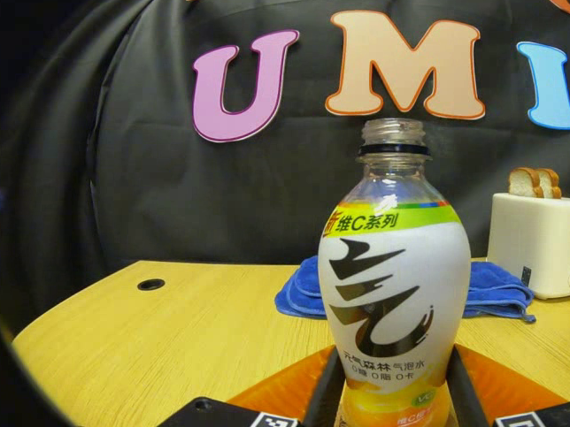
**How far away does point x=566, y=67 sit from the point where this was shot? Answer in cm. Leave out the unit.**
37.1

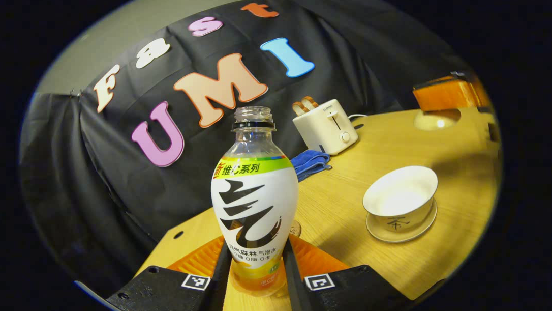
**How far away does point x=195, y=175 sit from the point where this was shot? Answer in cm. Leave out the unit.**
65.7

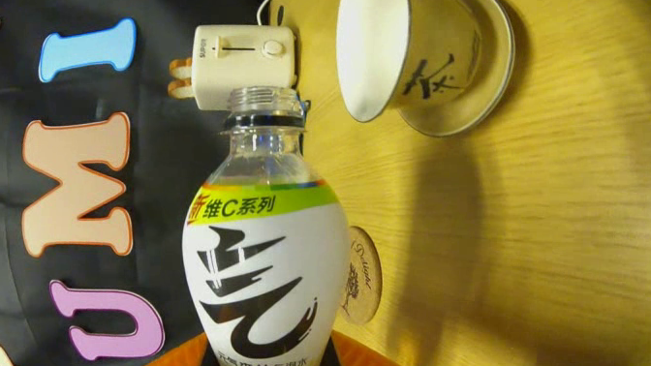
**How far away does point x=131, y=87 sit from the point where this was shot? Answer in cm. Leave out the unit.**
60.4

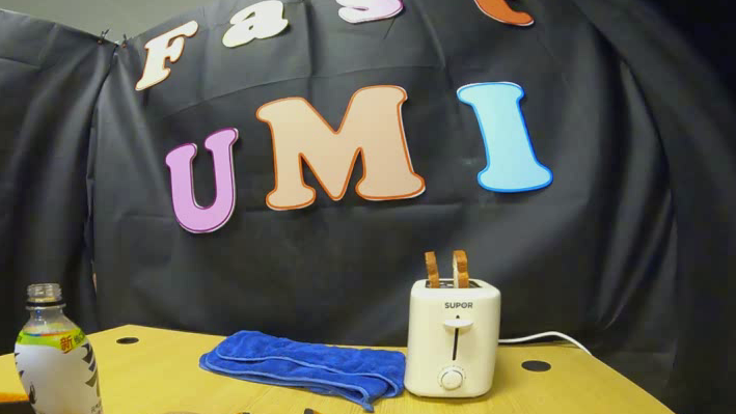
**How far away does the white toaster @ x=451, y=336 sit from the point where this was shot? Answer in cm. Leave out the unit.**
38.8

